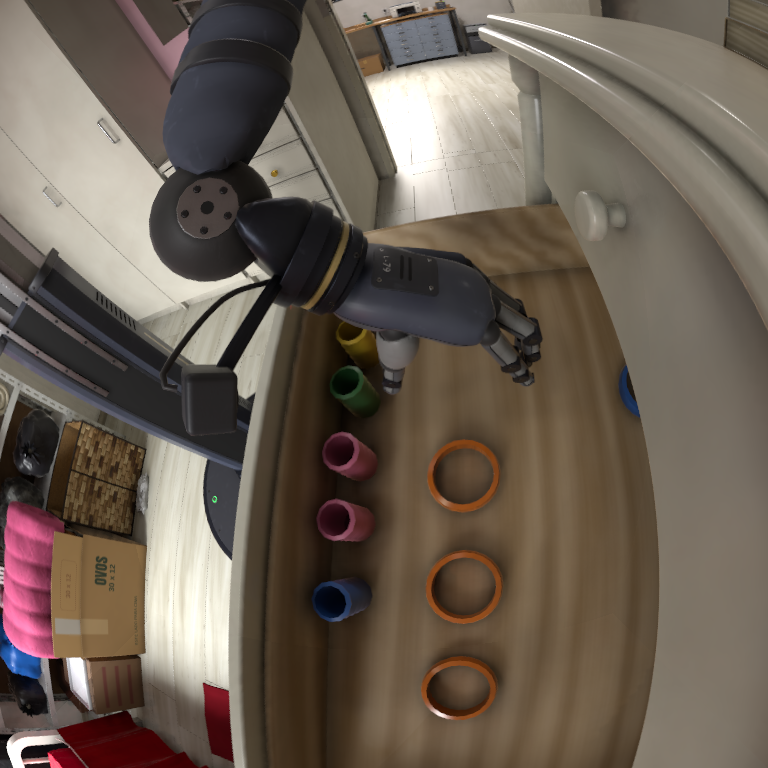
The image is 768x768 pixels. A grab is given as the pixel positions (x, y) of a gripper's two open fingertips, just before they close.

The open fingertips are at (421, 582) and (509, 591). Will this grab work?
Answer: Yes

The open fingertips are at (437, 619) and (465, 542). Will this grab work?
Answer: Yes

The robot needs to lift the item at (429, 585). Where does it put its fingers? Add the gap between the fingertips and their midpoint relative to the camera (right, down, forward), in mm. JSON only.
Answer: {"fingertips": [[425, 566], [505, 604]], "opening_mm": 90, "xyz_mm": [78, 196, 282]}

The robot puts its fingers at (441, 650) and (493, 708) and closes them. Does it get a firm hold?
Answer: Yes

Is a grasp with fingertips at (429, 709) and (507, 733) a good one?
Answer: No

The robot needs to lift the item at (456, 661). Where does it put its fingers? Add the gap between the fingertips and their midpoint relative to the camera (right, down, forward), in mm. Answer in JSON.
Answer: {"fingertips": [[416, 677], [504, 691]], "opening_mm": 90, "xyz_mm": [75, 295, 233]}

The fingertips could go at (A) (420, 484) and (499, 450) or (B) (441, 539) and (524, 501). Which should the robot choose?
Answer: A

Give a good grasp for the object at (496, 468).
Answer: [[424, 494], [504, 458]]

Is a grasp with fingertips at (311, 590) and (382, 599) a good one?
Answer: No

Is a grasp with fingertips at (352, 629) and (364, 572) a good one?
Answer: Yes

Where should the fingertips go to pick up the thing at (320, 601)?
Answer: [[350, 628], [352, 567]]

